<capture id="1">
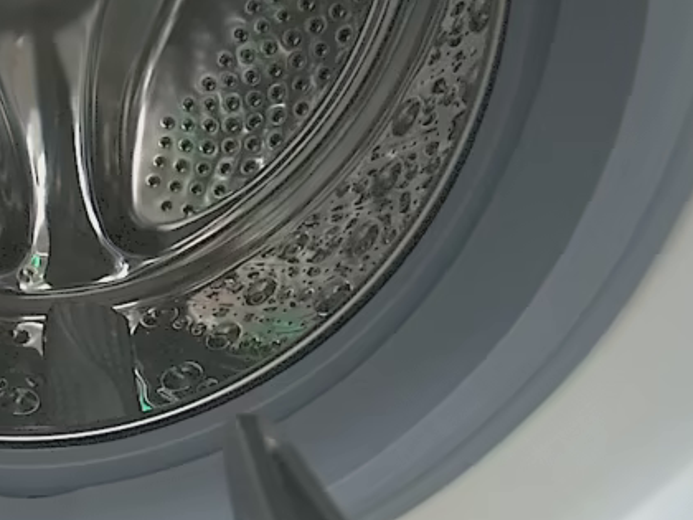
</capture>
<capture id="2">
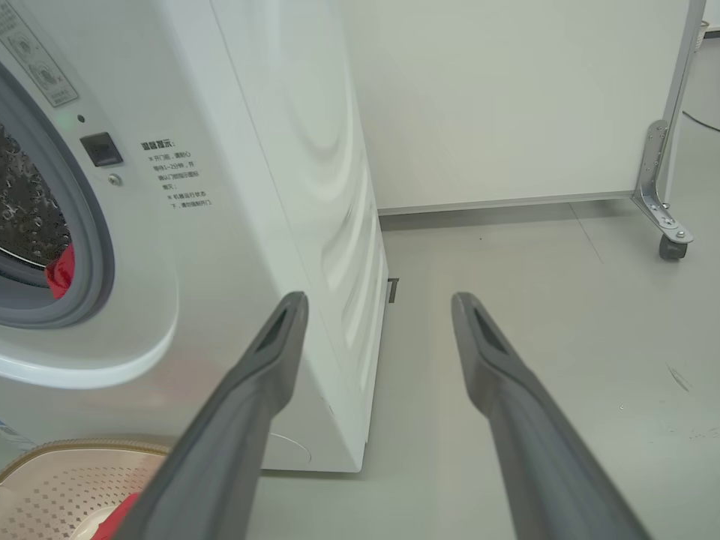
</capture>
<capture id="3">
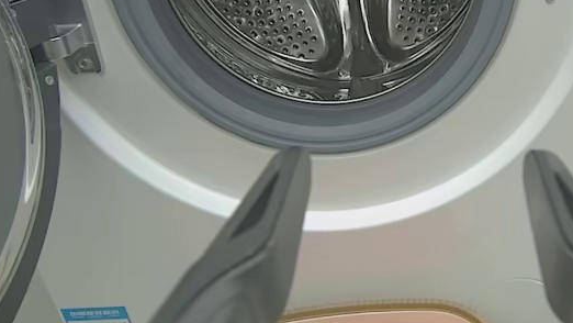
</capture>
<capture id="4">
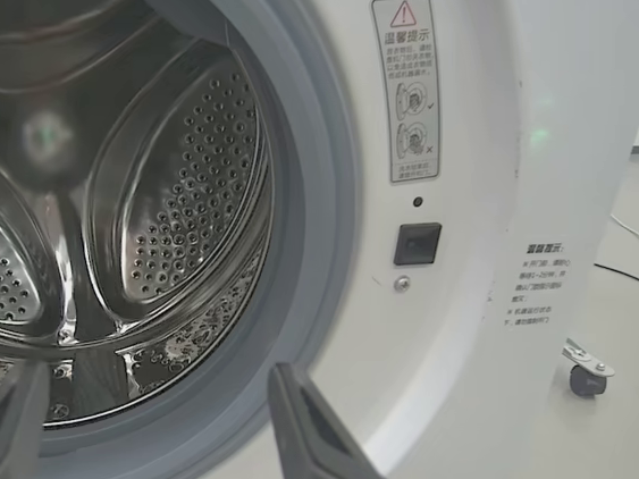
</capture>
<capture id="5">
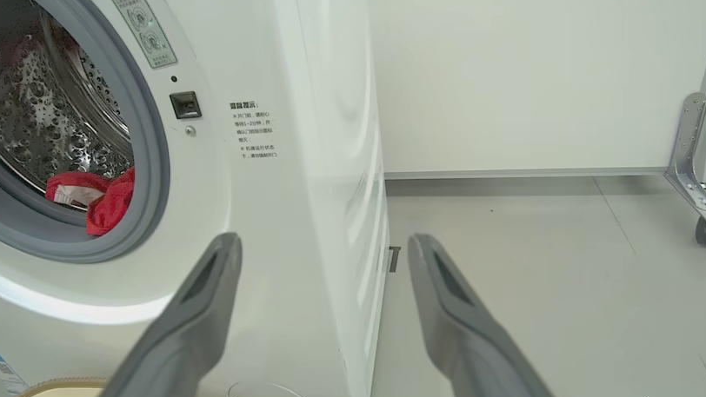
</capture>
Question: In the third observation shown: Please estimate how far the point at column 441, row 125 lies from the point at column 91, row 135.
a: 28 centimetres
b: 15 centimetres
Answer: a: 28 centimetres

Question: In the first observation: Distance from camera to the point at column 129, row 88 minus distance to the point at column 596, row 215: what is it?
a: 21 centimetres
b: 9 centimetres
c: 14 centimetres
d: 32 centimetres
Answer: d: 32 centimetres

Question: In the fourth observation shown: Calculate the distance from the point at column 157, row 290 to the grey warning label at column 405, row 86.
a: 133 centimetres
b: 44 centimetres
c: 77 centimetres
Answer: b: 44 centimetres

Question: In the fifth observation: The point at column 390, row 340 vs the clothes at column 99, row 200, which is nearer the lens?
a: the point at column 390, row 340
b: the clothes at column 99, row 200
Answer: b: the clothes at column 99, row 200

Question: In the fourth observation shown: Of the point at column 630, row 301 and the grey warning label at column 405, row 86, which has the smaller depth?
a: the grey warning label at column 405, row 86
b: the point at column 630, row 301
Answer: a: the grey warning label at column 405, row 86

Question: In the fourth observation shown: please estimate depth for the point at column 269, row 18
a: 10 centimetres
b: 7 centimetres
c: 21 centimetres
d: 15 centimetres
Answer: c: 21 centimetres

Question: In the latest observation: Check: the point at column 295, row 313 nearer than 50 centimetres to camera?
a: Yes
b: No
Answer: a: Yes

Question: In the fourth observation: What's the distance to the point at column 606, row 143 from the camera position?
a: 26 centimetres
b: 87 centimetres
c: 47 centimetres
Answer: a: 26 centimetres

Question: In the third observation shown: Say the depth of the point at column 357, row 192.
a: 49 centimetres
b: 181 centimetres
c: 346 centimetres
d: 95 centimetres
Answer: a: 49 centimetres

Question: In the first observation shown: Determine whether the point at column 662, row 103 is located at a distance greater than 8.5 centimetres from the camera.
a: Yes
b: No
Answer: a: Yes

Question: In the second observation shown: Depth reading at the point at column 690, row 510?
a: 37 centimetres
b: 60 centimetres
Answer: a: 37 centimetres

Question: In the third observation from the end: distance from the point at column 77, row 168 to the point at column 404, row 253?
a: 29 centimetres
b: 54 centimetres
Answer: a: 29 centimetres

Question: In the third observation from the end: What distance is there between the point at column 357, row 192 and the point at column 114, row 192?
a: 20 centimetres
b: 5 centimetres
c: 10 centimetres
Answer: a: 20 centimetres

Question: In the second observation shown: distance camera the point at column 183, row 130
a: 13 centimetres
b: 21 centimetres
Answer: b: 21 centimetres

